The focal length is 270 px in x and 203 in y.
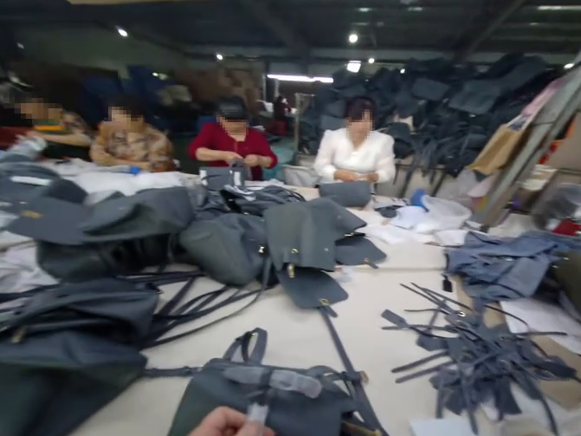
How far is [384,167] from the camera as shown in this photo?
1.62 m

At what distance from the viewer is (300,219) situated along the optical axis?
2.585 feet

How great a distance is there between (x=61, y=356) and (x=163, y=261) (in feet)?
1.44

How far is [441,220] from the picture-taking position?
1.26 m

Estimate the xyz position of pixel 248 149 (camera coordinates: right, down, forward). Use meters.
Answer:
(-0.260, -0.572, 1.826)

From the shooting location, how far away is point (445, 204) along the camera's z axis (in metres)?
1.25

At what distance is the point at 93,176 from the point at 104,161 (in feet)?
0.83

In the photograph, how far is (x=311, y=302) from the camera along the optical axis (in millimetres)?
733

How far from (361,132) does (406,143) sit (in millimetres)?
905

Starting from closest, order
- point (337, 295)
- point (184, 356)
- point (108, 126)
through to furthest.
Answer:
point (184, 356), point (337, 295), point (108, 126)

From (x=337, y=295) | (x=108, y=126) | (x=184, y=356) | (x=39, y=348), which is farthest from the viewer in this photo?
(x=108, y=126)

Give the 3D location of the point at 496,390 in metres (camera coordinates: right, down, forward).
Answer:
(0.415, 0.458, 0.489)

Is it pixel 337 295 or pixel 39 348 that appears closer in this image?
pixel 39 348

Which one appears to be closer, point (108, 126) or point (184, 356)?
point (184, 356)

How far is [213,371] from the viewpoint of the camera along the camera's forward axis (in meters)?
0.35

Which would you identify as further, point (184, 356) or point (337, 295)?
point (337, 295)

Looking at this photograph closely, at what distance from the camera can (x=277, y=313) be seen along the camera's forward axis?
0.72m

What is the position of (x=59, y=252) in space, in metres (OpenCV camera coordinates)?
(-0.609, 0.123, 0.735)

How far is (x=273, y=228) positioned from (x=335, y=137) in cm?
110.9

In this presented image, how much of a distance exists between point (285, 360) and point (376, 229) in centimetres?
79.7

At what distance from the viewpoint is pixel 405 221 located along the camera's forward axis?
1.24 m

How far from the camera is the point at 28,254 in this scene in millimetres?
907

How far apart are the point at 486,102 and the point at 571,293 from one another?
1.80 metres
